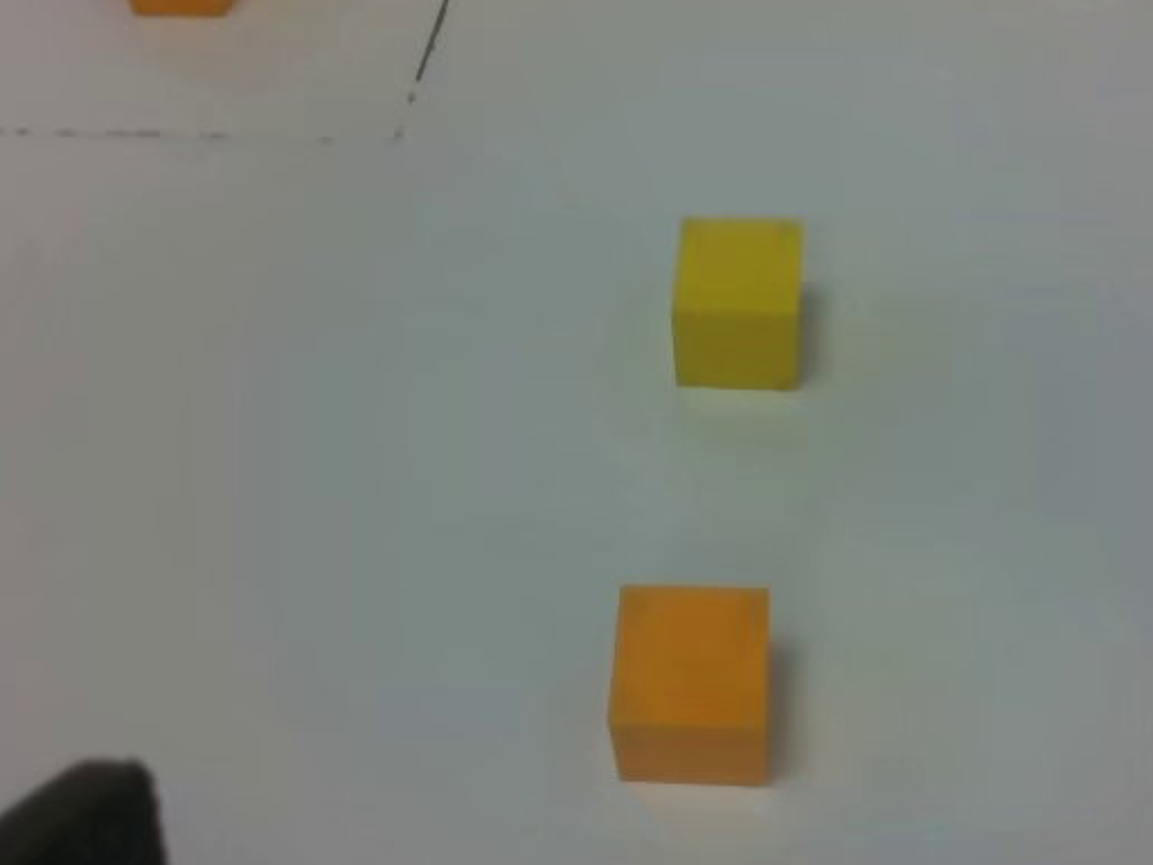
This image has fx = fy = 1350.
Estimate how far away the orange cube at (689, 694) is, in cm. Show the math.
Real size ≈ 5.2 cm
Edges: (689, 589), (689, 782)
Apparent size = 782 - 589 = 193 px
Distance from the camera = focal length * real size / apparent size = 1350 * 5.2 / 193 = 36.4 cm
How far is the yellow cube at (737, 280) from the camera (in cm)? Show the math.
Real size ≈ 5.5 cm
Edges: (737, 219), (737, 388)
Apparent size = 388 - 219 = 169 px
Distance from the camera = focal length * real size / apparent size = 1350 * 5.5 / 169 = 43.9 cm
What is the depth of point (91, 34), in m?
0.591
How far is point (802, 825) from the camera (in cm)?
36.1
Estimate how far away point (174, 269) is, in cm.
50.1
